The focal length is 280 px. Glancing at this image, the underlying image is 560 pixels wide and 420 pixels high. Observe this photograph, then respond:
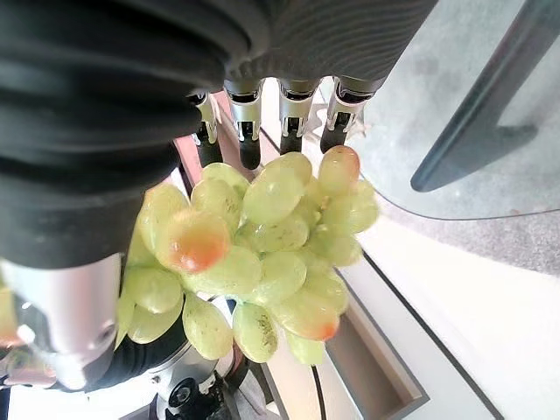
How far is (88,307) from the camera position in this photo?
7.5 centimetres

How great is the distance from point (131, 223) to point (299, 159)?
68mm

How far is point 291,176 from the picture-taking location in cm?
10.3

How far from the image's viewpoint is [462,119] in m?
0.47

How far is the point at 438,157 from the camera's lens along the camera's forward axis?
1.774 feet

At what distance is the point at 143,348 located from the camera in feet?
0.54

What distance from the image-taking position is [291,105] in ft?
0.47

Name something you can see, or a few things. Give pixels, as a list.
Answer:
- hanging grapes (262, 228)

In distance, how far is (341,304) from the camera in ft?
0.37

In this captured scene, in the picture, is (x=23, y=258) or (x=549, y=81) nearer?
(x=23, y=258)

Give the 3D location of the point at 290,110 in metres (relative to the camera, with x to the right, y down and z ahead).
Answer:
(0.013, -0.062, 0.149)

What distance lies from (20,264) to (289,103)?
126 mm

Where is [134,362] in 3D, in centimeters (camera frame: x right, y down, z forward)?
(-8.0, 8.2, 16.6)

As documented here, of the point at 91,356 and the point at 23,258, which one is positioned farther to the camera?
the point at 91,356

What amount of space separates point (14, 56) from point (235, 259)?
7.5 centimetres

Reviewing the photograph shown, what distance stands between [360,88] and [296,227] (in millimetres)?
63

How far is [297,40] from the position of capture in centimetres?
7.1
